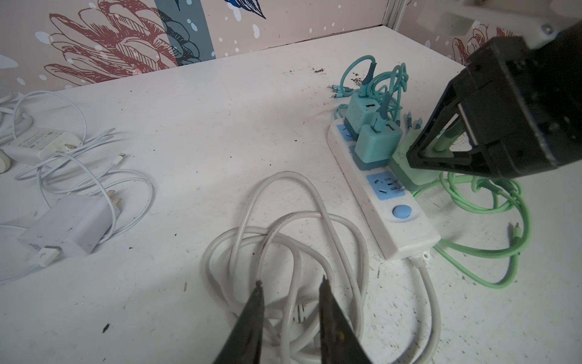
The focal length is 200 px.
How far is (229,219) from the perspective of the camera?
9.26 inches

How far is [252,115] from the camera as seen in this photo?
349mm

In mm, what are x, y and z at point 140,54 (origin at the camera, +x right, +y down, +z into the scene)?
(-314, -242, 430)

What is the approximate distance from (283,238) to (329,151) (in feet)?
0.479

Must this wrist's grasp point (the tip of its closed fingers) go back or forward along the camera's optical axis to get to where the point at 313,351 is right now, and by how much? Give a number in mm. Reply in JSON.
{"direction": "forward", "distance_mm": 73}

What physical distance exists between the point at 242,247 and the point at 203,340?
3.06 inches

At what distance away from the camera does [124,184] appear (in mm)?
257

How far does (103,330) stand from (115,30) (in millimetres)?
475

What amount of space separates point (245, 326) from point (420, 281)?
204mm

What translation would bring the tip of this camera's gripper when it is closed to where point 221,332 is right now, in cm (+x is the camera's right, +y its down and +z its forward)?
(-5.7, 7.2, 7.9)

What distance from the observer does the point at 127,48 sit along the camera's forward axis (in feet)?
1.355

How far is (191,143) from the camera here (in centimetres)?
30.4

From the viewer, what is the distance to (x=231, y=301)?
0.611 ft

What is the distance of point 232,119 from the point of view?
340mm

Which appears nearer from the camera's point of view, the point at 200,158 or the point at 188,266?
the point at 188,266

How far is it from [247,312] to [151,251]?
186mm

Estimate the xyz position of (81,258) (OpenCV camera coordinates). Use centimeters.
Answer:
(-20.7, 7.6, 20.3)

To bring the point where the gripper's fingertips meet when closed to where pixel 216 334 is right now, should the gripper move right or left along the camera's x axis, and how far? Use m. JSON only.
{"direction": "left", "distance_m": 0.061}

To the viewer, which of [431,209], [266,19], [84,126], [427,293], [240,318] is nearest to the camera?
[240,318]

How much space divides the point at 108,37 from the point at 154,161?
303mm

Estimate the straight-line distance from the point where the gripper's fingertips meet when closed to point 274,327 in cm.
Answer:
10.8

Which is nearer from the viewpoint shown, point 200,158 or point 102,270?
point 102,270

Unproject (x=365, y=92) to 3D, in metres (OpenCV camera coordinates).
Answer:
(0.092, -0.097, 0.249)

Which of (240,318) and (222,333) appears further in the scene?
(222,333)

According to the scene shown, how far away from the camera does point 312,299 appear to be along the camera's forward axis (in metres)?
0.191

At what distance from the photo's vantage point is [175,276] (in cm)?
19.7

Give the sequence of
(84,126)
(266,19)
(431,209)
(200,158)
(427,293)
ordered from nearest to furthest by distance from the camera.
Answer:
(427,293) < (431,209) < (200,158) < (84,126) < (266,19)
